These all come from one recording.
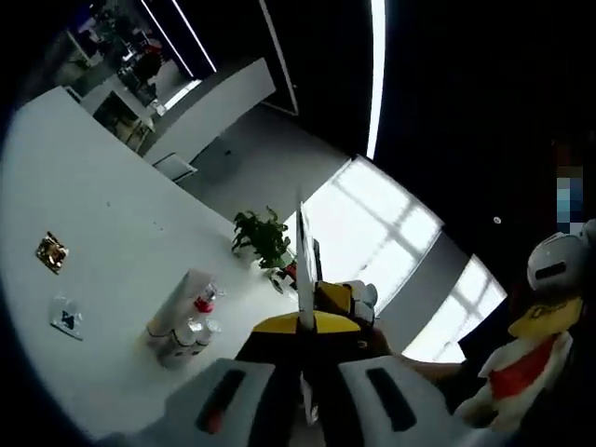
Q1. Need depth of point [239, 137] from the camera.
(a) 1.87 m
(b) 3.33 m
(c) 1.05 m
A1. b

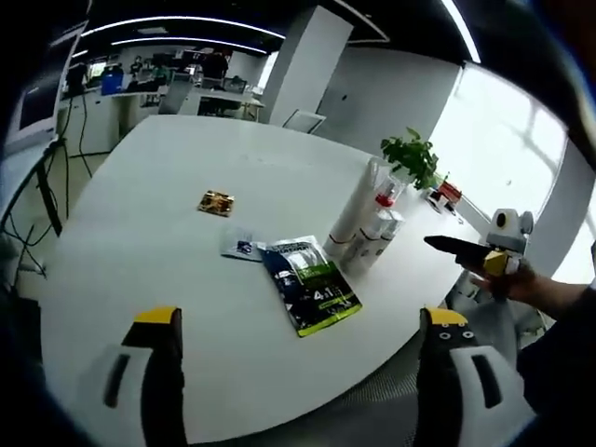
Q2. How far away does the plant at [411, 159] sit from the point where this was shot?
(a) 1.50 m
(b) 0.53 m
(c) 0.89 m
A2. c

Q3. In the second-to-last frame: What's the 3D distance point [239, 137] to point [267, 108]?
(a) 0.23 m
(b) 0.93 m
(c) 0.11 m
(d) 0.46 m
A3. b

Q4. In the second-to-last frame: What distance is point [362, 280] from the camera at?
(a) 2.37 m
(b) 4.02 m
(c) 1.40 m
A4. a

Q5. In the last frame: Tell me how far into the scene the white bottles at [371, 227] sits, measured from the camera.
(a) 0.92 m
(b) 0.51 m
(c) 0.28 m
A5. c

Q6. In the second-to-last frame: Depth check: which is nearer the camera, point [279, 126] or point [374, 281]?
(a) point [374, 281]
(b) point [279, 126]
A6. a

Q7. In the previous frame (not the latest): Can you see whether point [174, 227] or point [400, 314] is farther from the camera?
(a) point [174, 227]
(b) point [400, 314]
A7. b

